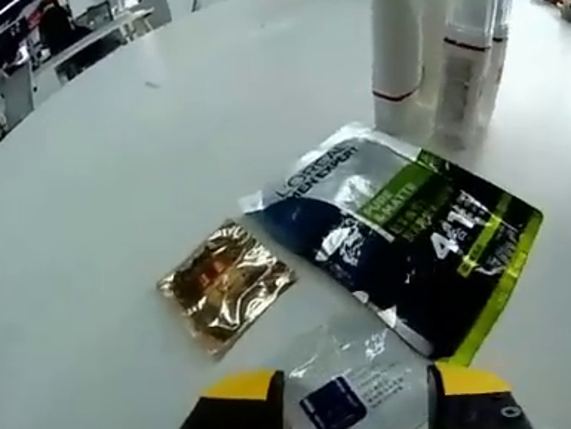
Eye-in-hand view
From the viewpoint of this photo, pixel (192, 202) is 0.219 m away.
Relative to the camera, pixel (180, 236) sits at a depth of 0.200 m.
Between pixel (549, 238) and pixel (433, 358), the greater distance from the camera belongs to pixel (549, 238).
